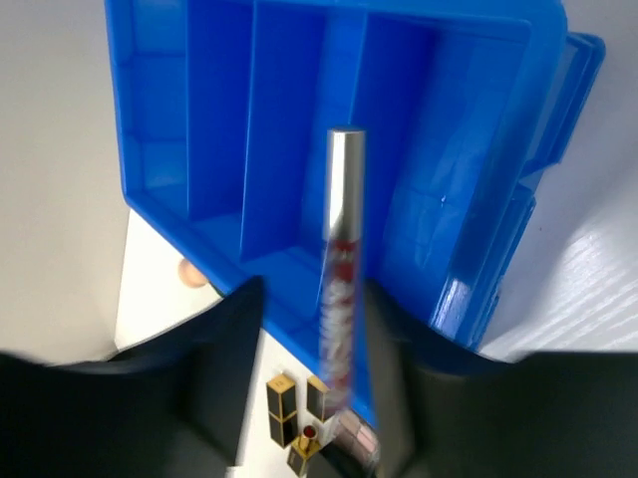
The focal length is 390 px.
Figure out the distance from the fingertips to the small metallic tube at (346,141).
5.5 cm
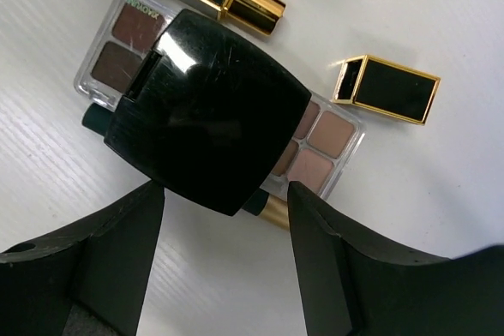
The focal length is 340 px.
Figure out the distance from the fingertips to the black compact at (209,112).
3.8 cm
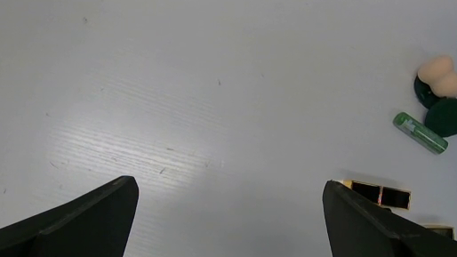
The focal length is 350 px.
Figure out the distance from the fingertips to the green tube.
33.6 cm
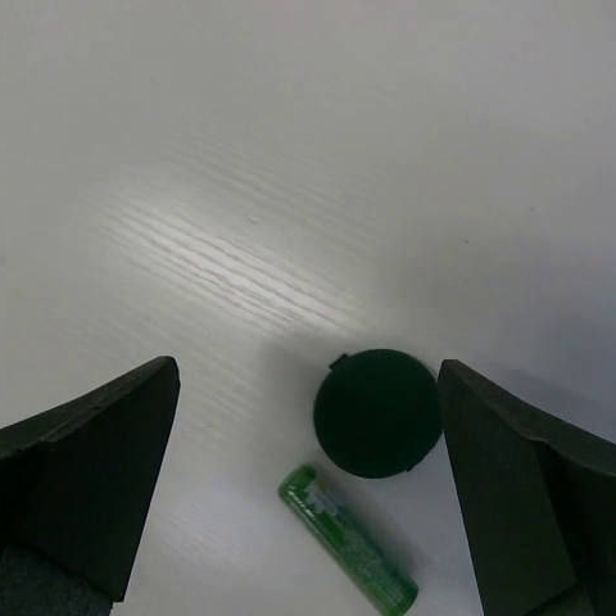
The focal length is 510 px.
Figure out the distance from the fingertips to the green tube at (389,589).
10.8 cm
